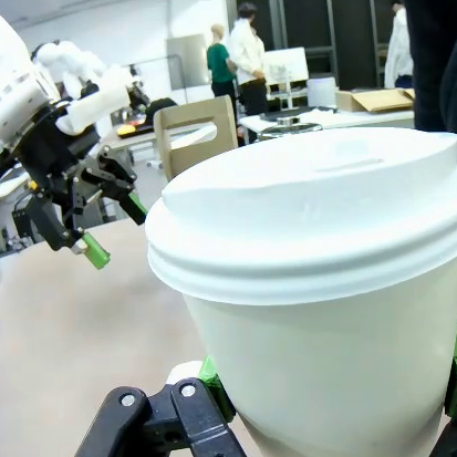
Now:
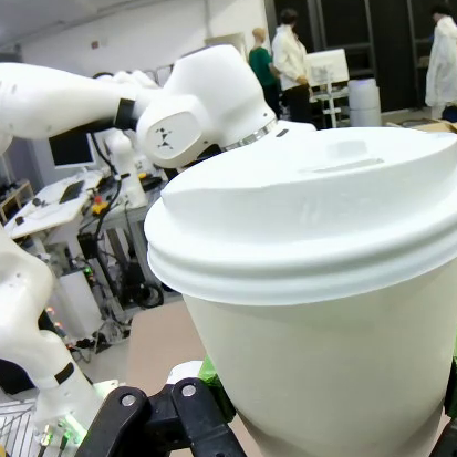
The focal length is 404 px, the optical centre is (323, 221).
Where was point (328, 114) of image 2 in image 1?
[285, 112]
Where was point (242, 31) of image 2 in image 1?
[203, 32]
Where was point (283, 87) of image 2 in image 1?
[239, 82]
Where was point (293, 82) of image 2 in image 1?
[249, 76]
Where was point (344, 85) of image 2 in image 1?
[304, 85]
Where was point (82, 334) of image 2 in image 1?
hidden
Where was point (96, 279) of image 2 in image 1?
hidden
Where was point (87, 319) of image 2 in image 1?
hidden
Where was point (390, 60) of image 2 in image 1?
[351, 64]
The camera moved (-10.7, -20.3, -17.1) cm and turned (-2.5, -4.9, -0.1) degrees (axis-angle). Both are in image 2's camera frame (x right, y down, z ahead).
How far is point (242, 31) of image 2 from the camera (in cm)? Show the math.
In image 1: (203, 32)
Lens distortion: too large to triangulate
Depth: about 584.0 cm
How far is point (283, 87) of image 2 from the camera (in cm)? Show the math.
In image 1: (239, 82)
Lens distortion: too large to triangulate
Depth: about 420.1 cm
